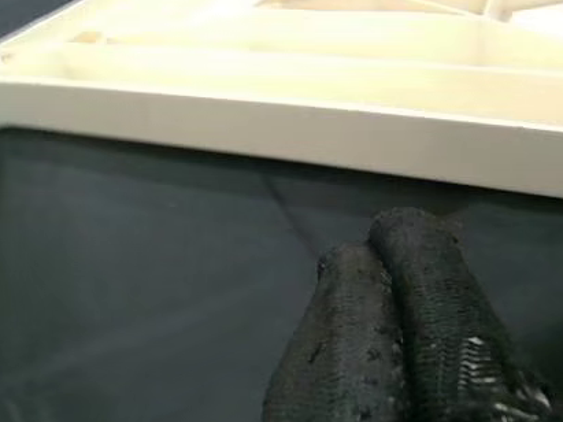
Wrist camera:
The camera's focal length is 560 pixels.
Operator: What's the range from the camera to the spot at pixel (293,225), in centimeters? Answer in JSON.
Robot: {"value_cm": 23.5}
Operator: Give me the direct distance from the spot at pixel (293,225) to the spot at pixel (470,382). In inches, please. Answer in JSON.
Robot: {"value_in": 7.1}
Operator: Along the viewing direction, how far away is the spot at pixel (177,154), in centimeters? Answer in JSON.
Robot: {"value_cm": 29.4}
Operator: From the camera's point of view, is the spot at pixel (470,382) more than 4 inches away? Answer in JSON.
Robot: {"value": false}
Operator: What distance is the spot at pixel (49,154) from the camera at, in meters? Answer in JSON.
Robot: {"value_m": 0.322}
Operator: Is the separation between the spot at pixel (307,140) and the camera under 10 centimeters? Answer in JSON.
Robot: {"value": false}
